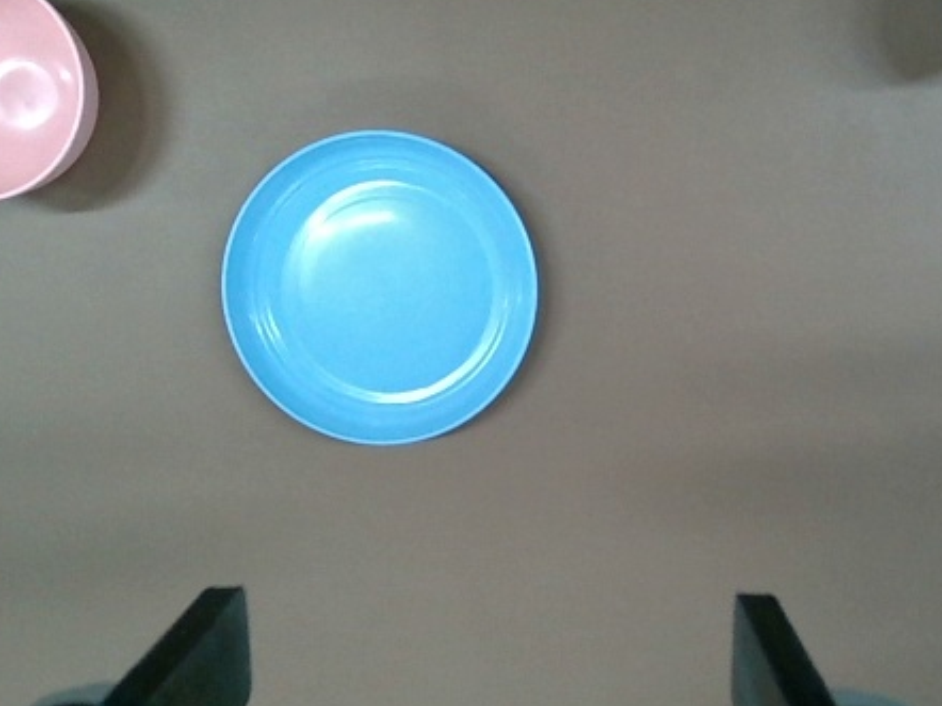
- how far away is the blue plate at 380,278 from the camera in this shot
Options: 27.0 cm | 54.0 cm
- 54.0 cm
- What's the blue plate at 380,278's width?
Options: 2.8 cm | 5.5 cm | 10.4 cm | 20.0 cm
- 20.0 cm
